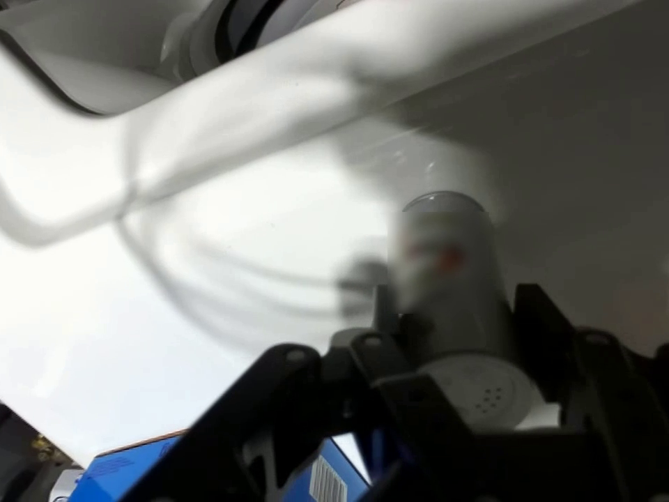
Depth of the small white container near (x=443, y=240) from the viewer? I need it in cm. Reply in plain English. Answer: The image puts the small white container near (x=443, y=240) at a depth of 17.6 centimeters.
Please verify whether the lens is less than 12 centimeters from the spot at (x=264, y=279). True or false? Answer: false
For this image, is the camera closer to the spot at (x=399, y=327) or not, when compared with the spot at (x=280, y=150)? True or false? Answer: true
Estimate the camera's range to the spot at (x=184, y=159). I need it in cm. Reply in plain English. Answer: The z-distance from the camera to the spot at (x=184, y=159) is 24.5 centimeters.
